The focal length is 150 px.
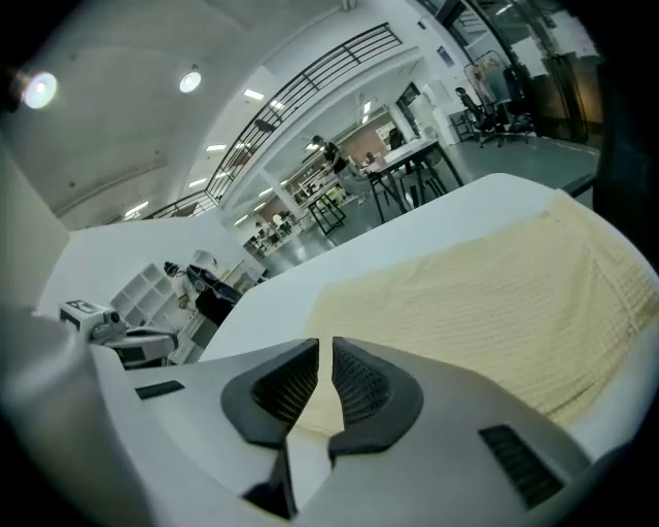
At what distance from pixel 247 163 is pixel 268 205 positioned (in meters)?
1.980

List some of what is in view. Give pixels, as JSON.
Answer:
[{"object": "ribbed cream pants", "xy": [484, 297]}]

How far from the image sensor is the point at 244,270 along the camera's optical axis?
3217mm

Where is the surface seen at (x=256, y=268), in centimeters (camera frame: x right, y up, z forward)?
(-185.4, -20.3, 393.1)

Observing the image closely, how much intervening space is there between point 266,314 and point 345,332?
31.1cm

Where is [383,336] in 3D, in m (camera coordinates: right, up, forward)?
(0.076, -0.101, 0.190)

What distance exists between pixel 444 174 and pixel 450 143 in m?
2.161

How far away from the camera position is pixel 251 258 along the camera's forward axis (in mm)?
3951

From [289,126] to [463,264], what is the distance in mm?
4871

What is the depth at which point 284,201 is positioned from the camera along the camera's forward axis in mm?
4551

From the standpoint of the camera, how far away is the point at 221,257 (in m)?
3.154

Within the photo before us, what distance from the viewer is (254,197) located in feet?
18.064

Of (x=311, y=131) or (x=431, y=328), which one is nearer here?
(x=431, y=328)

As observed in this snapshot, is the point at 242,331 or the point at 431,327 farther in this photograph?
the point at 242,331

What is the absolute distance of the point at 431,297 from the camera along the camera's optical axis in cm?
18.4

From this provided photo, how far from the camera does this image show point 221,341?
51.4 centimetres

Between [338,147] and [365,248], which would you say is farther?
[338,147]

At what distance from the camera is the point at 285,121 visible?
10.486 ft
